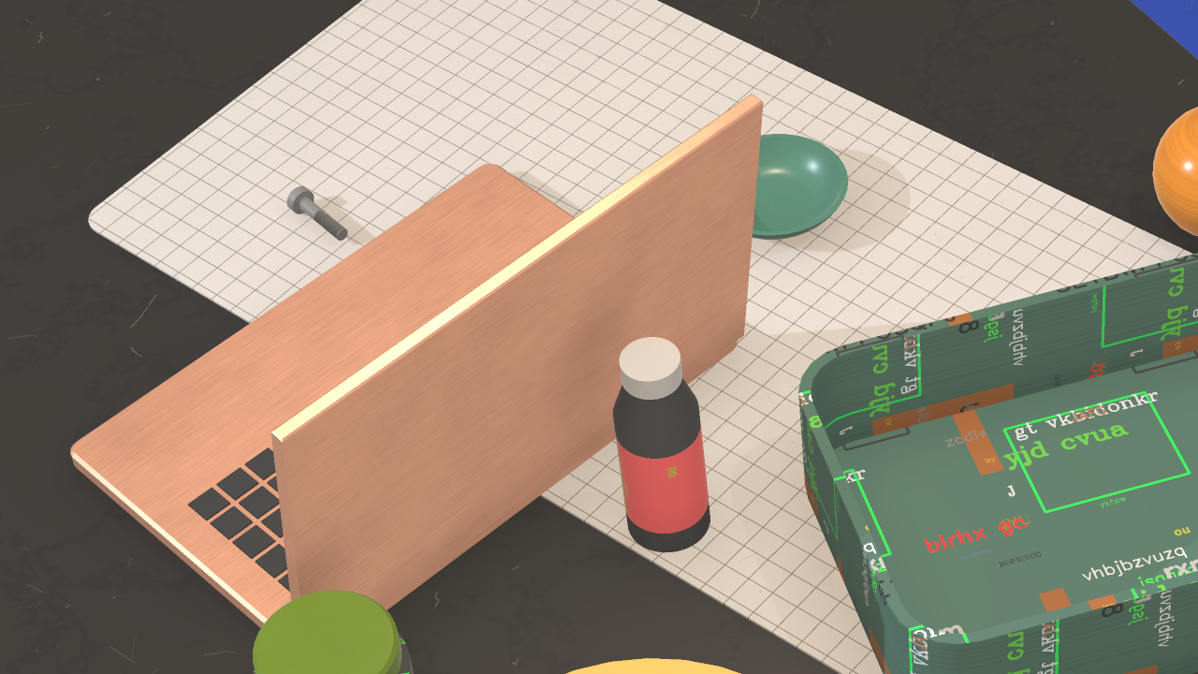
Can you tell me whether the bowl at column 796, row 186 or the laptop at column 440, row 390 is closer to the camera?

The laptop

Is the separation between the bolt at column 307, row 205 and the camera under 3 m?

Yes

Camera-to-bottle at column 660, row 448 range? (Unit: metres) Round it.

1.5 m

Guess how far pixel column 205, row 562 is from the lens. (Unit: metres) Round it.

1.6 m

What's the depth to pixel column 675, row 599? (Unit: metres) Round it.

1.6 m

